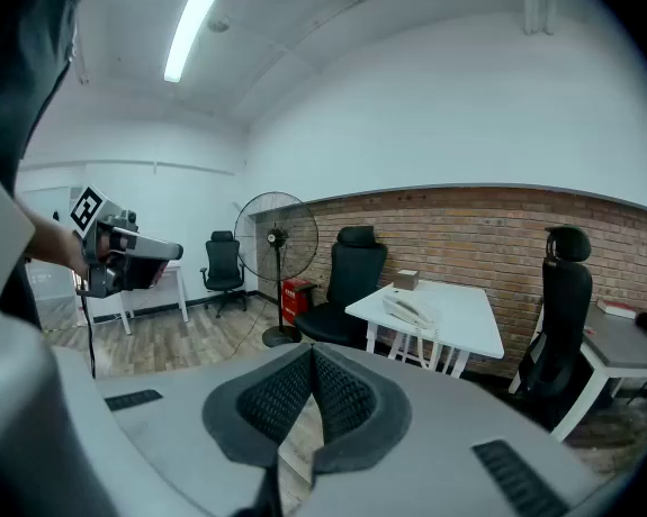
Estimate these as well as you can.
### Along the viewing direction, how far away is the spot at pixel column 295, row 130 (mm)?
1777 mm

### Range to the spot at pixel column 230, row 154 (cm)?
239.4 cm

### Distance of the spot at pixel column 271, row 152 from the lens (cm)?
210.3 cm

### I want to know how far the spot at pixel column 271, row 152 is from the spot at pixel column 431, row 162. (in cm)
200.4 cm

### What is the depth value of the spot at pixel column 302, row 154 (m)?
1.739 m

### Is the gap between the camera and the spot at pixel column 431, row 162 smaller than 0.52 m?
No

